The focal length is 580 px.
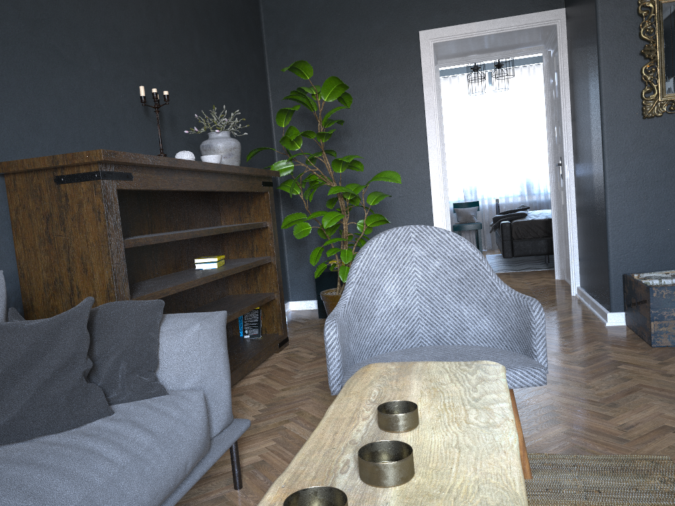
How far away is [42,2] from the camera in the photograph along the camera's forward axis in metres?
2.46

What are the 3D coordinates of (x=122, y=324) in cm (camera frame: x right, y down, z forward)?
(-62, 18, 168)

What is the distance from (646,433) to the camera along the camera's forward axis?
2067 mm

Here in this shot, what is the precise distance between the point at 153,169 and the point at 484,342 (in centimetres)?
150

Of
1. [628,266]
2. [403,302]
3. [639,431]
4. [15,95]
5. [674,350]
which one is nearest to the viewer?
[403,302]

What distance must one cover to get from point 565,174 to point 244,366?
3.07 meters

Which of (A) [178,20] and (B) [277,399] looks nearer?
(B) [277,399]

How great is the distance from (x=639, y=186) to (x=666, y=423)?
6.22 feet

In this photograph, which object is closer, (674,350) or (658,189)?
(674,350)

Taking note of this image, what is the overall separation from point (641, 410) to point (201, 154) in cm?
263

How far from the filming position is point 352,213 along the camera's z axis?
16.9ft

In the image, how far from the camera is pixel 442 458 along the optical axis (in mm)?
783

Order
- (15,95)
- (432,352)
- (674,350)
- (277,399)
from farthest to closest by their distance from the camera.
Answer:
(674,350), (277,399), (15,95), (432,352)

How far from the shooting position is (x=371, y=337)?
6.24 feet

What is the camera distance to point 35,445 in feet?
4.35

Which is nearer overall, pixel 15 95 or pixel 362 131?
pixel 15 95

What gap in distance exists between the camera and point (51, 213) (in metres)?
2.15

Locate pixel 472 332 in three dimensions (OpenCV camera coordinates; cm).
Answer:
(44, 23, 192)

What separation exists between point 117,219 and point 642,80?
122 inches

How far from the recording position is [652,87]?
347 cm

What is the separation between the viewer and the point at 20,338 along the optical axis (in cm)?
138

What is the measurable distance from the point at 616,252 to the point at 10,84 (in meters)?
3.37

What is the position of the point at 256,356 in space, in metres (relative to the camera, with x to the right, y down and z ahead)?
(-0.47, 0.54, 3.38)
